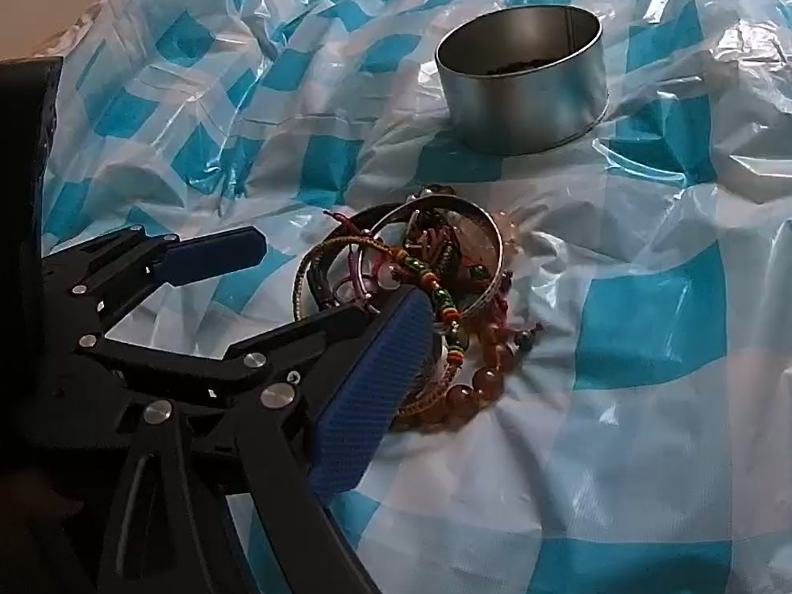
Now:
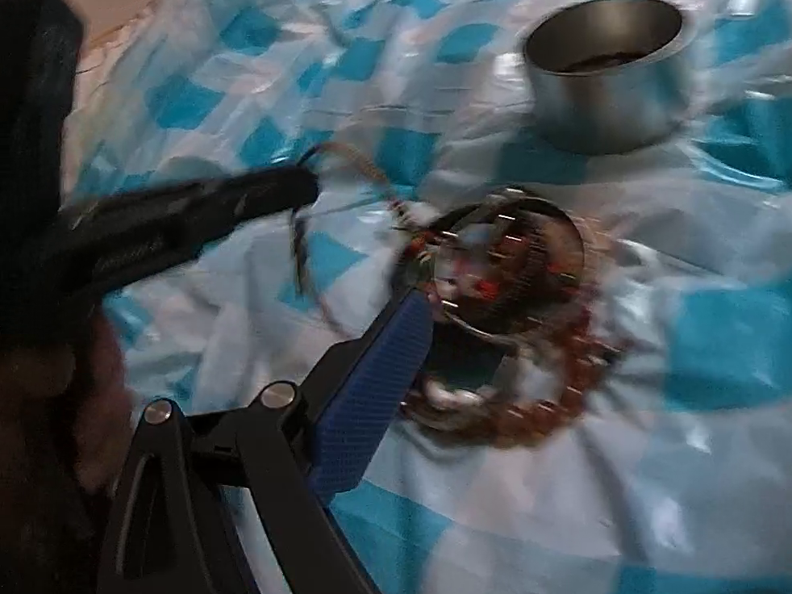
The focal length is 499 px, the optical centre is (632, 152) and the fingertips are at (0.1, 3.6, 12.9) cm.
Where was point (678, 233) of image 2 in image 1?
[588, 225]
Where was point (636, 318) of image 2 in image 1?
[548, 305]
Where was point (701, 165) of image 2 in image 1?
[611, 161]
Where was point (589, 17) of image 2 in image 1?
[504, 25]
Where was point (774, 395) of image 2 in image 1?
[682, 371]
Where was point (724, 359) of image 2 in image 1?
[633, 340]
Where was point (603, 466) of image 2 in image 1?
[520, 445]
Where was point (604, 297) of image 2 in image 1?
[518, 287]
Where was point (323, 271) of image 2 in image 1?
[254, 273]
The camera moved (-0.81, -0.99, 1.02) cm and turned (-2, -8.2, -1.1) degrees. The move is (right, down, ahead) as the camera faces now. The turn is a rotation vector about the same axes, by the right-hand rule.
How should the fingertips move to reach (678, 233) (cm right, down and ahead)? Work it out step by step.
Same point in image 1: (588, 225)
Lens distortion: small
Corrected for the turn = (588, 225) rotated by (2, 8.2, 1.1) degrees = (658, 207)
Shift in y = 207 - 233 = -26 px
Pixels from centre = 207 - 152 = 55 px
Depth = (focal length × move down - pixels from centre × move ahead) / shift = (499 × (-0.99) - 55 × 1.02) / (-26) = (-494.01 - 56.1) / (-26) = -550.11 / (-26) = 21.2 cm
Right of the camera = (x - centre x) × depth / focal length = (678 - 632) × 21.2 / 499 = 2.0 cm
Down from the camera = (y - centre y) × depth / focal length = (233 - 152) × 21.2 / 499 = 3.4 cm
Offset = (right, down, depth) - fingertips = (2.0, 3.4, 21.2) - (0.1, 3.6, 12.9) = (1.9, -0.2, 8.3) cm
If I closed now, would that point be between the fingertips? no
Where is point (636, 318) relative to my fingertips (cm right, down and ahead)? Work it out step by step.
Same point in image 1: (548, 305)
Lens distortion: small
Corrected for the turn = (548, 305) rotated by (2, 8.2, 1.1) degrees = (618, 283)
Shift in y = 283 - 318 = -35 px
Pixels from centre = 283 - 152 = 131 px
Depth = (focal length × move down - pixels from centre × move ahead) / shift = (499 × (-0.99) - 131 × 1.02) / (-35) = (-494.01 - 133.62) / (-35) = -627.63 / (-35) = 17.9 cm
Right of the camera ≈ 0.1 cm
Down from the camera ≈ 6.2 cm
Offset = (right, down, depth) - fingertips = (0.1, 6.2, 17.9) - (0.1, 3.6, 12.9) = (0.0, 2.6, 5.0) cm
If I closed now, would that point be between the fingertips? no
